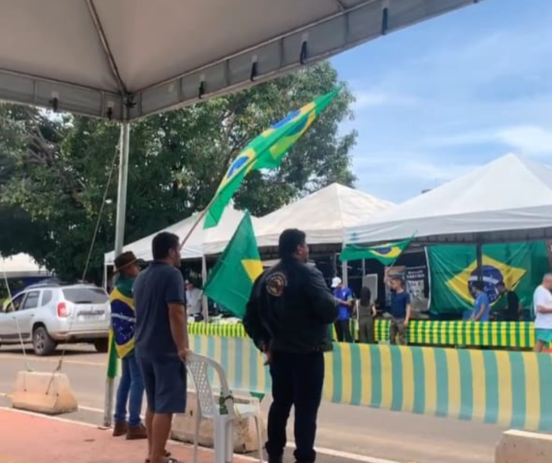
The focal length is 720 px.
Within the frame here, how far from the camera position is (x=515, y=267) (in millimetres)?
17125

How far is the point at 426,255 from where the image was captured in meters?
18.9

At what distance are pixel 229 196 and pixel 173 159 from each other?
17.8 metres

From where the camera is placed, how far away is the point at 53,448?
6.66 metres

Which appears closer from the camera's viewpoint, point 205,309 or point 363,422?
point 363,422

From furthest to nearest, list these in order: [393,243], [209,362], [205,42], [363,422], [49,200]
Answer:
1. [49,200]
2. [393,243]
3. [363,422]
4. [205,42]
5. [209,362]

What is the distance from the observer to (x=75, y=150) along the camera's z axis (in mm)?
25469

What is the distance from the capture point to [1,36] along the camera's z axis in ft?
22.1

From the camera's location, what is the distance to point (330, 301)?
16.4ft

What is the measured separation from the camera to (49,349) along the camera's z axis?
17.8 meters

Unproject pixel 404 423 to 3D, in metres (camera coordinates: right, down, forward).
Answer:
(1.52, 2.26, 8.53)

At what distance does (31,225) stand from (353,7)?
2559 centimetres

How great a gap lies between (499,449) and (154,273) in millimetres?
2812

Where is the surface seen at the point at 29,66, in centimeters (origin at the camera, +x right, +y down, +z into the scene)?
(-248, -166, 730)

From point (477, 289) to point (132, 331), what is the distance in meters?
9.29

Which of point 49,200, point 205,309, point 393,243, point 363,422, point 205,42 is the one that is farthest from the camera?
point 49,200

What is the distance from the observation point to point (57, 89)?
7637 mm

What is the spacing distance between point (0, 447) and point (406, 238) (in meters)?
9.10

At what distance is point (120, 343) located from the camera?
266 inches

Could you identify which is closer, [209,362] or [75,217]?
[209,362]

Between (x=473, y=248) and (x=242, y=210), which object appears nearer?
(x=473, y=248)

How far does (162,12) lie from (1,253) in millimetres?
26862

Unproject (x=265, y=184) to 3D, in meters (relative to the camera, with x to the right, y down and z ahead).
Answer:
(-0.40, -1.77, 27.36)
